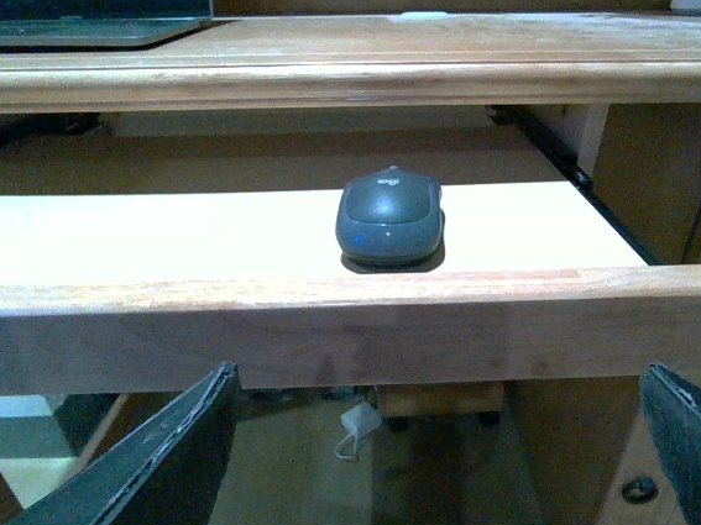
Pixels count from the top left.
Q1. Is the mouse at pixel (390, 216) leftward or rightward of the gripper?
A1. left

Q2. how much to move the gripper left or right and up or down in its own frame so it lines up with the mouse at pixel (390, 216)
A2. 0.5 inches left and 1.3 inches down

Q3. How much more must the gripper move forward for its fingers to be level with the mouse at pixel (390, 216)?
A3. 6.2 inches

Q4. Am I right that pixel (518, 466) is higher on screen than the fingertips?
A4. no

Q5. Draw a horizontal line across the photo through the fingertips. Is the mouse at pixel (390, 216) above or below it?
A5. above

